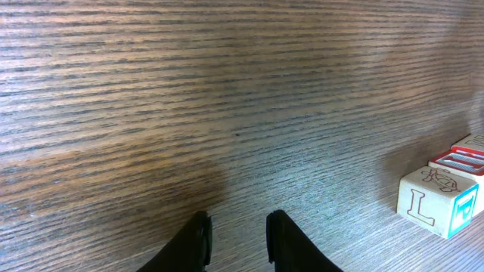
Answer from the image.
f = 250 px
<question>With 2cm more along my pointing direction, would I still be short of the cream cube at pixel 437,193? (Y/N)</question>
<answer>Y</answer>
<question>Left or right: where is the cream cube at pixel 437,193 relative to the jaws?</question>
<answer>right</answer>
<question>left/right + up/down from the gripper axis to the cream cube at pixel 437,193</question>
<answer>right: 11.7cm, down: 2.2cm</answer>
